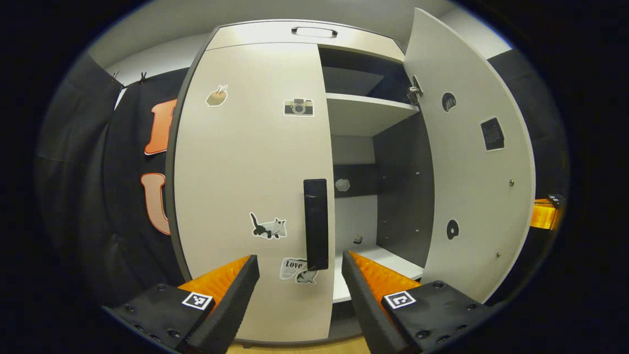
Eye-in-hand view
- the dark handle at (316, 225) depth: 221mm.
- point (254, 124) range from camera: 256mm.
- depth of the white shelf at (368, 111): 398mm.
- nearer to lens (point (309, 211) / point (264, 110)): Point (309, 211).
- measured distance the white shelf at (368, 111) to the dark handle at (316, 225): 336mm.
